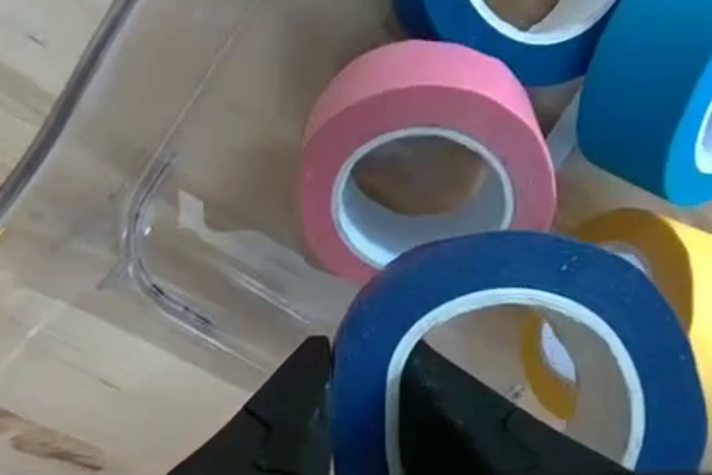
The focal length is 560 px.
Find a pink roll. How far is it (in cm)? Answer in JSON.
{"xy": [420, 88], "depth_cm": 11.4}
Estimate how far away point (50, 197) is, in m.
0.158
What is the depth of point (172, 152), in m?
0.157
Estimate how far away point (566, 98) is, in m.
0.159
